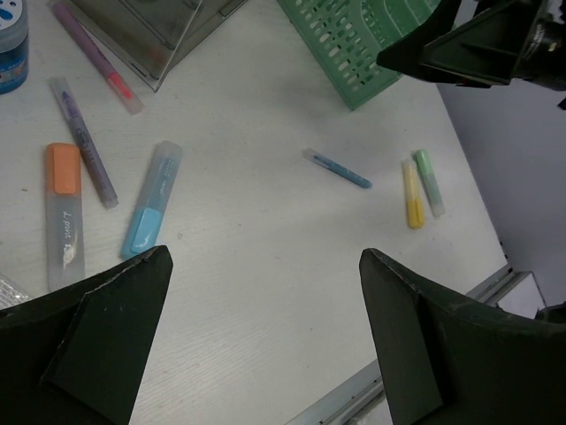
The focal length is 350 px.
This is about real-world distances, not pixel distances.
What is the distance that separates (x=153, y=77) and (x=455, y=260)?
54.2 cm

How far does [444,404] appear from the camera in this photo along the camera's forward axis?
76mm

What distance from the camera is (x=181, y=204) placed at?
0.336 meters

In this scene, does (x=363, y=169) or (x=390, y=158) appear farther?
(x=390, y=158)

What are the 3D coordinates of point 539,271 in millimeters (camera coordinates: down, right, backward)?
(117, 557, -725)

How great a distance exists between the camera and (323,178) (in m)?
0.459

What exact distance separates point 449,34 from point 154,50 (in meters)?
0.259

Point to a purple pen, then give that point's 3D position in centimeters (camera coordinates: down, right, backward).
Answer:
(84, 142), at (-6.2, -16.3, -29.2)

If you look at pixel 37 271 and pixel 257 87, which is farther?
pixel 257 87

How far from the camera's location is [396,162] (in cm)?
57.2

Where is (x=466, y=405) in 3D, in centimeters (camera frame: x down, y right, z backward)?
(3.9, 3.9, -7.0)

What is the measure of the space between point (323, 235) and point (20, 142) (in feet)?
1.037

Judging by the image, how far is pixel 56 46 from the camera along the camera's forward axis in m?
0.308

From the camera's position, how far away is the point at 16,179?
0.264 m

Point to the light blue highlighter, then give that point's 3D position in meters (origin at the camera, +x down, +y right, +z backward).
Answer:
(151,212), at (-0.003, -0.108, -0.301)

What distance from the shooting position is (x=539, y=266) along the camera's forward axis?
724 millimetres

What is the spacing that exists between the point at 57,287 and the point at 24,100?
15.6 cm

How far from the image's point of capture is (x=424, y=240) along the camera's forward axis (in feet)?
1.814

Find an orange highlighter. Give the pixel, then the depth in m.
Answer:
(65, 213), 0.268 m

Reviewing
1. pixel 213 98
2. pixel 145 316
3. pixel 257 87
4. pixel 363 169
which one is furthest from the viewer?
pixel 363 169

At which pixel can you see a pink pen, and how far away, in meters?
[95, 57], 0.320 meters
